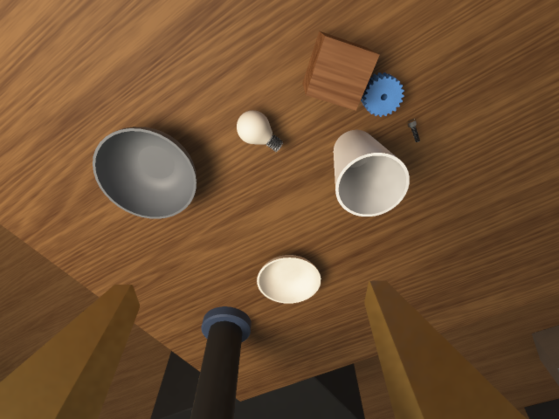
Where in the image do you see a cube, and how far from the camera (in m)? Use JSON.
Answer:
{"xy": [339, 71], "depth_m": 0.316}

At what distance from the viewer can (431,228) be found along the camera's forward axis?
1.601 ft

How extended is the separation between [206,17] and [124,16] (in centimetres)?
8.6

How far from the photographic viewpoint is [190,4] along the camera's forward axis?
333 millimetres

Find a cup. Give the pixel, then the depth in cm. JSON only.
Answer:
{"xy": [368, 175], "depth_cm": 40.6}

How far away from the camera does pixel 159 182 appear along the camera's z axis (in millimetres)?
440

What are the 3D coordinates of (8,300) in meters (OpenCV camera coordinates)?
(-1.541, 0.519, 1.841)

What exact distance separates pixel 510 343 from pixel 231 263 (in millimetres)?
2306

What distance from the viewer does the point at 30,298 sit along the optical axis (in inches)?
72.03

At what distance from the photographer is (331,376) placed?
1.282 meters

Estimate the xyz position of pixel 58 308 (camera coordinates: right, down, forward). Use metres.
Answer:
(-1.278, 0.574, 1.878)

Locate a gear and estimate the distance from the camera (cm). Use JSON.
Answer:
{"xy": [383, 94], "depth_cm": 37.5}

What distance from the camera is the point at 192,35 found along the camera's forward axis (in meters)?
0.348

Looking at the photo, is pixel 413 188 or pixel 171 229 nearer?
pixel 413 188

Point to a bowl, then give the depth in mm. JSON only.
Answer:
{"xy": [145, 172], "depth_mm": 433}

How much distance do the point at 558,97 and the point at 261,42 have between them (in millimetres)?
354

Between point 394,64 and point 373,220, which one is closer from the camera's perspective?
point 394,64

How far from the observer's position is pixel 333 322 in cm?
60.8

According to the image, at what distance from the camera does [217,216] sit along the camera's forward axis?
0.476 metres

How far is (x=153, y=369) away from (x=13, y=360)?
917mm

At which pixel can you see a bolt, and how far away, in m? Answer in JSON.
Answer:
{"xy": [412, 126], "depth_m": 0.391}

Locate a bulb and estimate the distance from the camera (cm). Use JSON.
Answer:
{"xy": [257, 130], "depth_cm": 36.6}

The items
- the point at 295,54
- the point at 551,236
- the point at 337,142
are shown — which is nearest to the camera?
the point at 295,54
